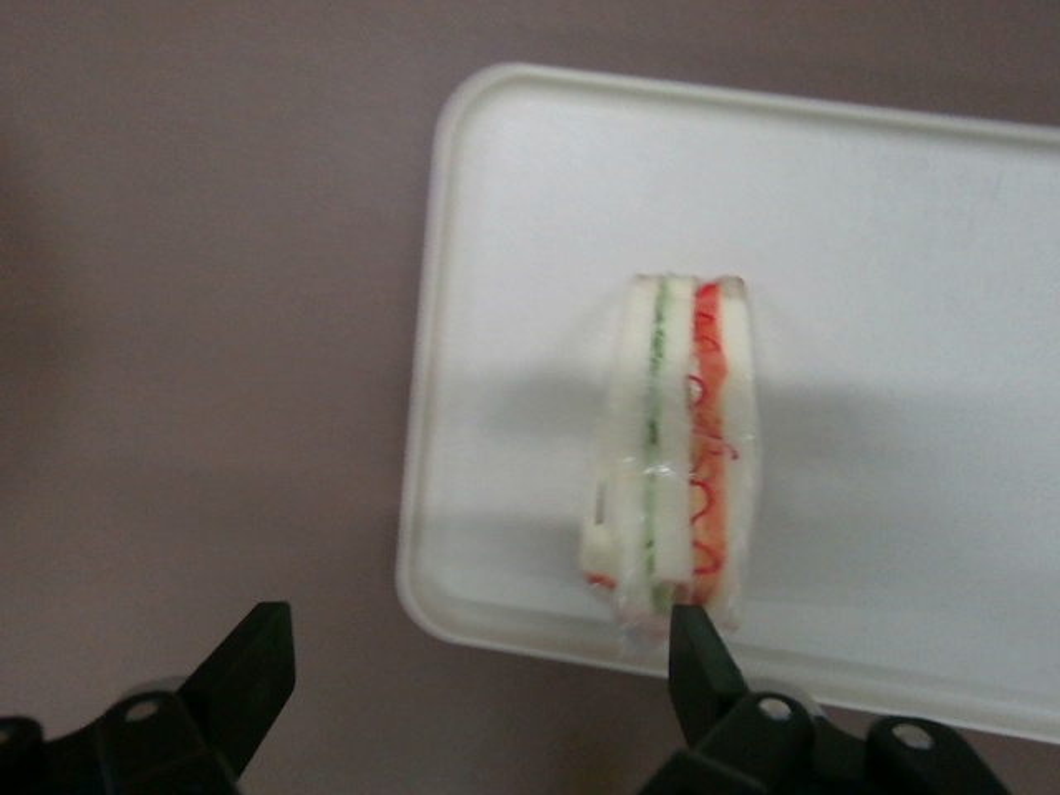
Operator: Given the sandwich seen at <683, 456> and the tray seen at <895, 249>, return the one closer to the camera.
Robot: the sandwich
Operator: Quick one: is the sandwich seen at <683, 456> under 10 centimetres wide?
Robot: yes
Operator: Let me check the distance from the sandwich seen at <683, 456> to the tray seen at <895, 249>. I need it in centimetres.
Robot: 14.4 centimetres
